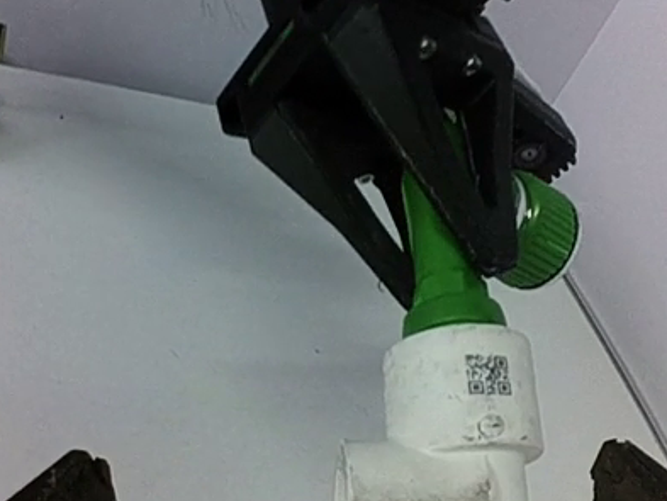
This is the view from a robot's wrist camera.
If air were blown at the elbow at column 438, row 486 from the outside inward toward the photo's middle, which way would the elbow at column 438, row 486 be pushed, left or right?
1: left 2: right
1
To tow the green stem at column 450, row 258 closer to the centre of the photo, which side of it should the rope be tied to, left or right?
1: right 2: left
2
